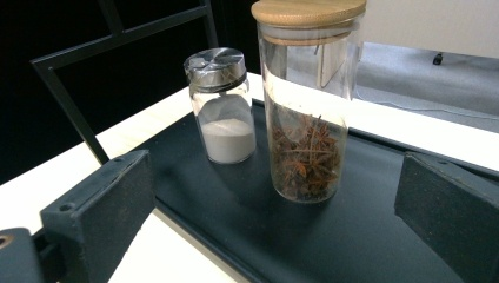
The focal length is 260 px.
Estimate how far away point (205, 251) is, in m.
0.212
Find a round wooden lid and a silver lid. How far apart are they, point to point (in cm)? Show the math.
Round wooden lid: at (297, 14), depth: about 13.3 cm
Silver lid: at (215, 68), depth: about 21.2 cm
Gap across the image: about 5.3 cm
Depth gap = 21.2 - 13.3 = 7.9 cm
Straight-line distance = sqrt(gap across the image^2 + depth gap^2) = sqrt(5.3^2 + 7.9^2) = 9.5 cm
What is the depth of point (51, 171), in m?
0.311
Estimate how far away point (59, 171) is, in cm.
30.9
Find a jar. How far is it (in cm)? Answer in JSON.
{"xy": [308, 44], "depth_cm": 14.3}
